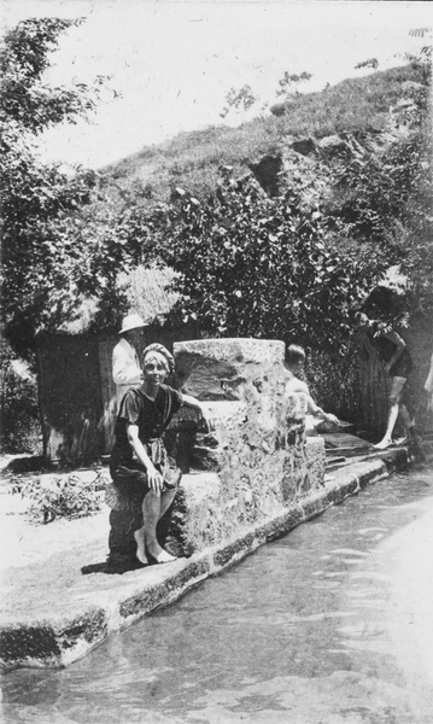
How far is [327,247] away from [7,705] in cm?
888

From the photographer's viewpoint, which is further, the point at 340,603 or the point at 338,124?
the point at 338,124

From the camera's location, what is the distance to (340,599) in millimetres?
5160

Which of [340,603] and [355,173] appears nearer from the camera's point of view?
[340,603]

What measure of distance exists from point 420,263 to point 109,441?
526cm

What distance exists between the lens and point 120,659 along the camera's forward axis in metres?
4.23

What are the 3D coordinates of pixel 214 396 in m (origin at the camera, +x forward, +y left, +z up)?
(6.78, 0.02, -0.28)

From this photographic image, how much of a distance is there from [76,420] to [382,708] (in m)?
9.50

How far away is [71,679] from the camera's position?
13.0 feet

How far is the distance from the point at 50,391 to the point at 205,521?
23.0 feet

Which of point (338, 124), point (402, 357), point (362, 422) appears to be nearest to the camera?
point (402, 357)

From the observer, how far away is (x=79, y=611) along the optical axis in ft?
13.9

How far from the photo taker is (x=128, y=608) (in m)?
4.66

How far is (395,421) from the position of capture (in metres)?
11.1

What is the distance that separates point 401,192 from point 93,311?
15.5 ft

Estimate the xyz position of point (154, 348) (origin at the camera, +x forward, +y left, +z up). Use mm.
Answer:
(5902, 432, 97)

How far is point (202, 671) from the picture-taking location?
160 inches

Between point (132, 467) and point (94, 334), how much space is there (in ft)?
23.2

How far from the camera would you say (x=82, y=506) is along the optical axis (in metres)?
8.13

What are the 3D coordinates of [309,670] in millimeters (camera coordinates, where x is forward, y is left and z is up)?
(4004, -442, -1467)

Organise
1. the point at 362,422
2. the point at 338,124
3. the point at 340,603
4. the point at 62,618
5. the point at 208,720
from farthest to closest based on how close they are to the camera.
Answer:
1. the point at 338,124
2. the point at 362,422
3. the point at 340,603
4. the point at 62,618
5. the point at 208,720

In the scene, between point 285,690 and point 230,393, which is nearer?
point 285,690

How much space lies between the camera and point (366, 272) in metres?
11.0
